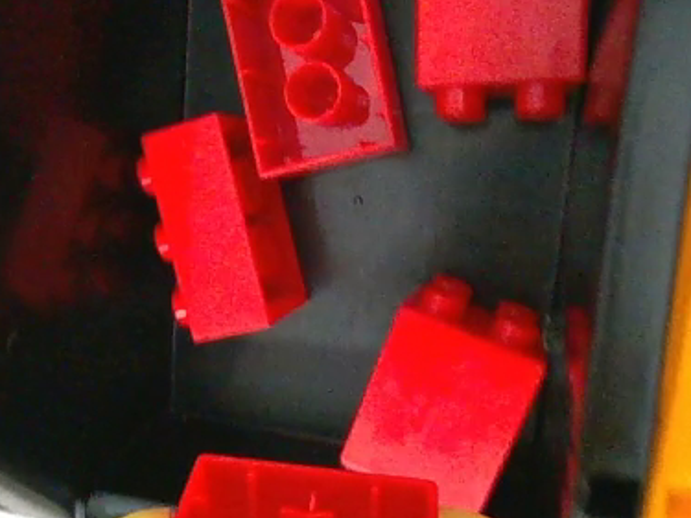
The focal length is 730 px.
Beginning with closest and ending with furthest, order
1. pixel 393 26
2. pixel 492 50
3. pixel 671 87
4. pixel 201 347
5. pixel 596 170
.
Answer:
pixel 671 87, pixel 596 170, pixel 492 50, pixel 393 26, pixel 201 347

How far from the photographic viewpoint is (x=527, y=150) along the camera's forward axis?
172mm

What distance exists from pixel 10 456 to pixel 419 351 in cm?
8.4

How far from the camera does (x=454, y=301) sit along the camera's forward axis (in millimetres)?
154

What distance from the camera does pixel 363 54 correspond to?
0.164 m

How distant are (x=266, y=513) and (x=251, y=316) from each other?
0.265 ft

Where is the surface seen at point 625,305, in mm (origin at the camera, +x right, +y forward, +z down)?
(37, 99, 6)

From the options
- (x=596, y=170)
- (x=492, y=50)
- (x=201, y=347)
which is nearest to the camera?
(x=596, y=170)

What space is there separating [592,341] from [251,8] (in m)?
0.107

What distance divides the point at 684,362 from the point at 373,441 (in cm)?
7.4

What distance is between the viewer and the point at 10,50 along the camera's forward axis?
12.5 cm

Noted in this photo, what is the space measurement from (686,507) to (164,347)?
13.4 cm

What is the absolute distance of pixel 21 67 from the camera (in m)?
0.128

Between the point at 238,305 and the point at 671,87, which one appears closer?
the point at 671,87

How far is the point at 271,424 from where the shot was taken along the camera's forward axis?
19.6 cm

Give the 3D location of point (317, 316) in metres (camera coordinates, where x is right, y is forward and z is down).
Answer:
(-0.007, 0.189, 0.015)

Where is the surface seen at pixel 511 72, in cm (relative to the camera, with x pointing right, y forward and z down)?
(3.1, 14.2, -3.5)

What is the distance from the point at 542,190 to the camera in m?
0.173

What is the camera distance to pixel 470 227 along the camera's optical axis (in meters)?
0.177

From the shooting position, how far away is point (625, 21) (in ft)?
0.350

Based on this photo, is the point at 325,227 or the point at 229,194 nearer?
the point at 229,194

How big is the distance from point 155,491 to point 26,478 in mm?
32
